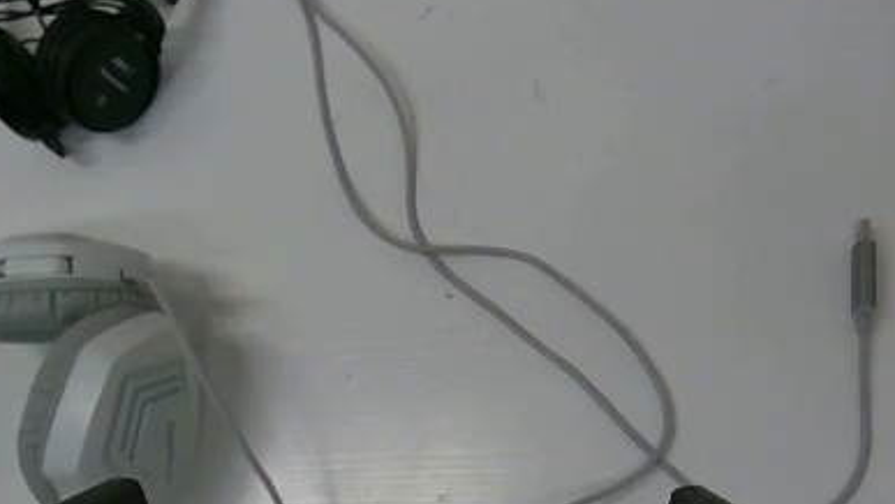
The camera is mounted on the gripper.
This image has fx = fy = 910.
<question>How much distance separates the camera from the ear cup near (x=95, y=52)?</question>
<answer>Looks like 20.1 in.</answer>
<question>Quick one: is the ear cup near (x=95, y=52) under 4 in wide? Reply YES or NO.</question>
<answer>YES</answer>
